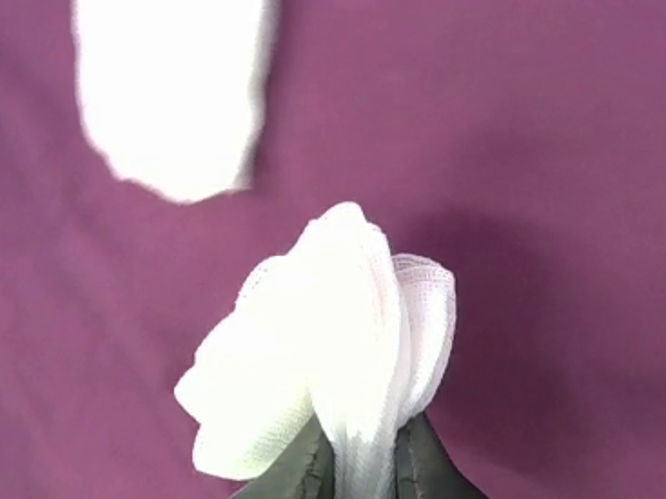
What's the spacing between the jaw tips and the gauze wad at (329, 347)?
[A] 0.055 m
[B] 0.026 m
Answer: [B]
